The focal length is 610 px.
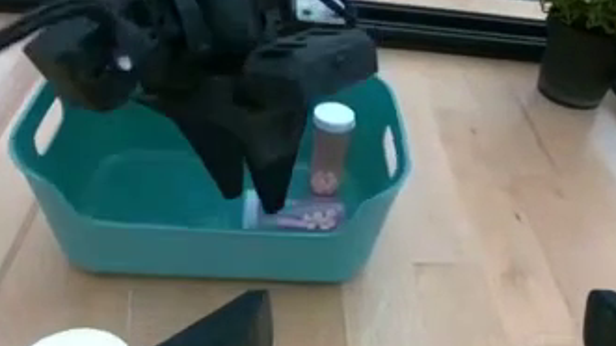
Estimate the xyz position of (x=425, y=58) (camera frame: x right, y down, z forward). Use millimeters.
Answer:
(121, -116, 613)

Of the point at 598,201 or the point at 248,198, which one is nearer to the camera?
the point at 248,198

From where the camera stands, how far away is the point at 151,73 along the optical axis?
27.4 cm

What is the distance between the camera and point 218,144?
1.150 feet

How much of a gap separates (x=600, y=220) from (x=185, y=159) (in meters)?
0.305

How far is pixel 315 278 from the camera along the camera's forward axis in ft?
1.117

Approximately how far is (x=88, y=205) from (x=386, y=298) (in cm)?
19.5

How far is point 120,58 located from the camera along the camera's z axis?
0.857ft

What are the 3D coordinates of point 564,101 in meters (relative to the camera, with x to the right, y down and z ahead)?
(0.245, -0.068, 0.556)

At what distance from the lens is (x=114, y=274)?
0.350 metres

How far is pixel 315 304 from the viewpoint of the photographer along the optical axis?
34.3 centimetres

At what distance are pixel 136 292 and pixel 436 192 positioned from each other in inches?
8.56

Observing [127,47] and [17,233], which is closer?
[127,47]

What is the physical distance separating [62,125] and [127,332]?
13.1 cm

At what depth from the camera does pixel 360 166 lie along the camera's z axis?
411mm

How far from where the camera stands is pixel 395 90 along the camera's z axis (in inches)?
21.76

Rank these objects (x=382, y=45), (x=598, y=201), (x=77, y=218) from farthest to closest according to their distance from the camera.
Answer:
1. (x=382, y=45)
2. (x=598, y=201)
3. (x=77, y=218)

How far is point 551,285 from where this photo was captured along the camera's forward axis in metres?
0.369

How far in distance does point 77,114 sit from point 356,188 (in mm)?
183

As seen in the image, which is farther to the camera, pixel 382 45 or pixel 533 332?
pixel 382 45

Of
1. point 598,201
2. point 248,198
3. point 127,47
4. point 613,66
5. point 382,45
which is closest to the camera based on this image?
point 127,47

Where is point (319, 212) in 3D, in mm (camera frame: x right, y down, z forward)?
(9, 27, 402)

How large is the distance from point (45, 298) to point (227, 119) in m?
0.142
